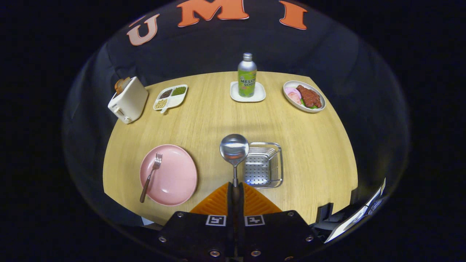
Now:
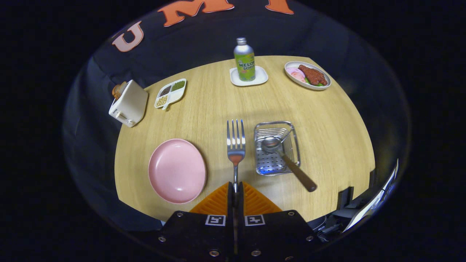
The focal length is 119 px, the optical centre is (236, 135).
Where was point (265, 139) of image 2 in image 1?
[254, 155]
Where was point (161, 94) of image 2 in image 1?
[161, 97]
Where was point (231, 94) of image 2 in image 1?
[228, 108]
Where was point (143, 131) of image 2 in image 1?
[138, 130]
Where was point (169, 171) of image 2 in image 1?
[161, 174]
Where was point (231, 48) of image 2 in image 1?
[236, 61]
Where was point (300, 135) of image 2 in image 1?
[287, 154]
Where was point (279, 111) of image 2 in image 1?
[270, 130]
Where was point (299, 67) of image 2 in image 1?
[297, 88]
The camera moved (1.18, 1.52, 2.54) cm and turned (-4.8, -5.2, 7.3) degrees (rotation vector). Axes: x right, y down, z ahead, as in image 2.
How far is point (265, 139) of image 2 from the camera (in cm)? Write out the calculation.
Match in image 1: (254, 155)
Lens distortion: small
Without the rotation = (254, 155) rotated by (4.8, 5.2, -7.3) degrees = (267, 142)
Disparity in y = 142 - 139 = 3 px, too small to triangulate
Depth ≈ 28.9 cm
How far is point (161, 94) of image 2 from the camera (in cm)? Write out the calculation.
Match in image 1: (161, 97)
Lens distortion: too large to triangulate
Depth ≈ 45.4 cm
